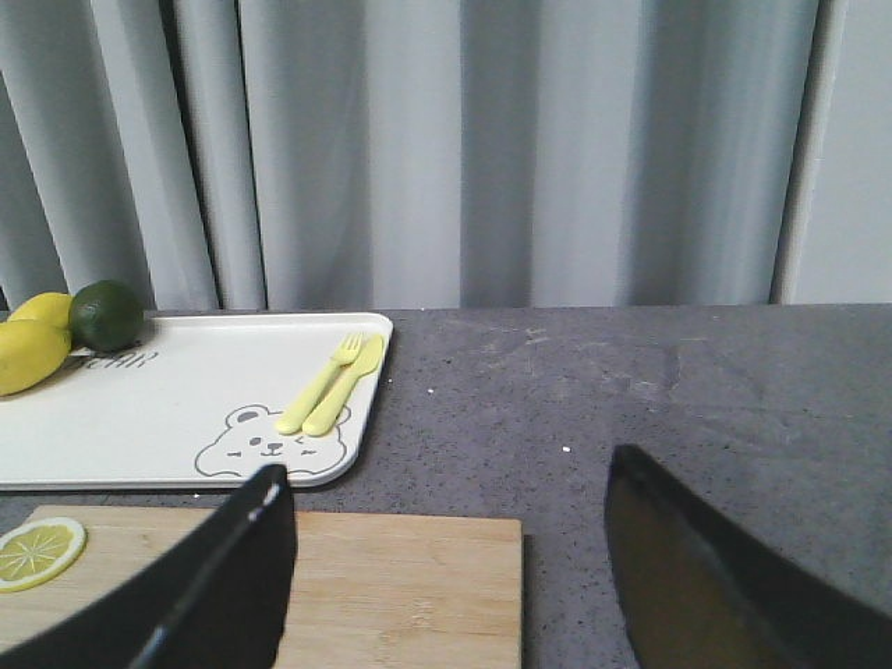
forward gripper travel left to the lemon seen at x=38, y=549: 24.6 cm
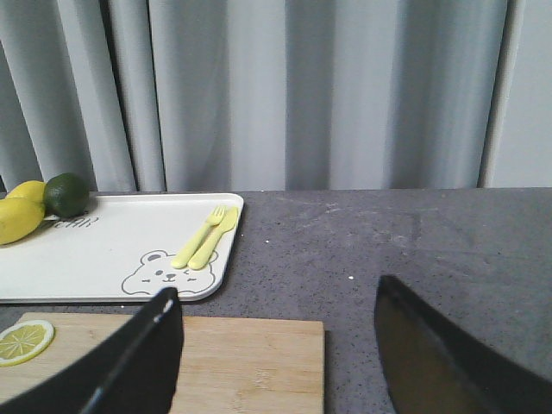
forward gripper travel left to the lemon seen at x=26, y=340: 24.5 cm
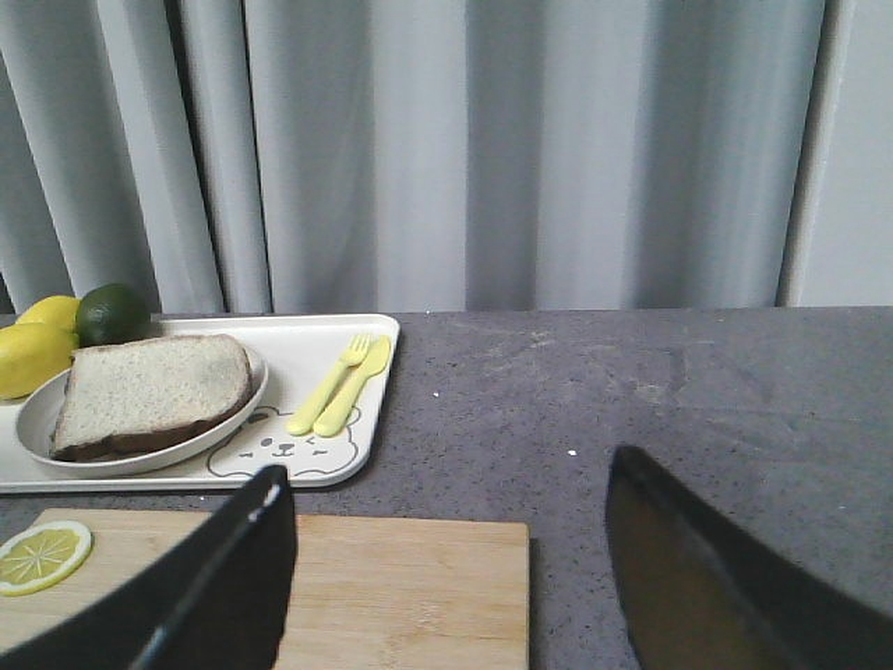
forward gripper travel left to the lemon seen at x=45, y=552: 24.7 cm
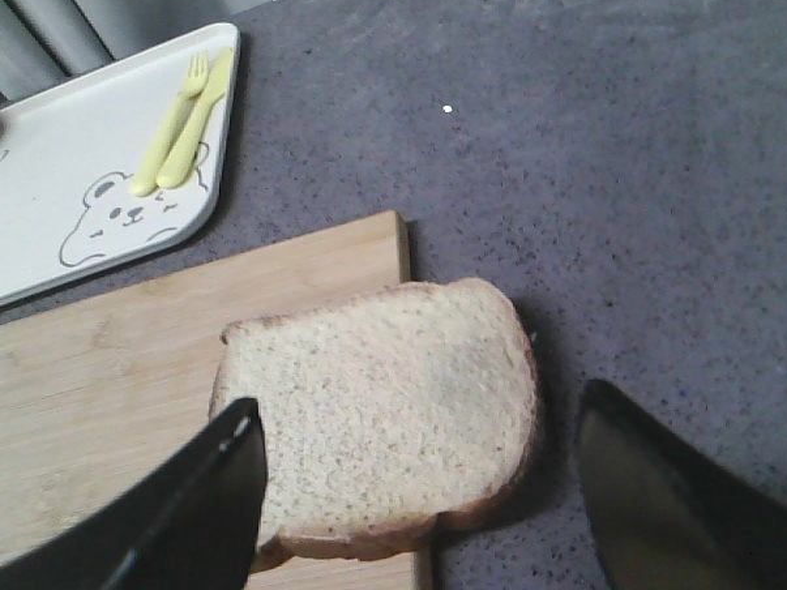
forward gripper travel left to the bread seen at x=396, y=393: 11.4 cm
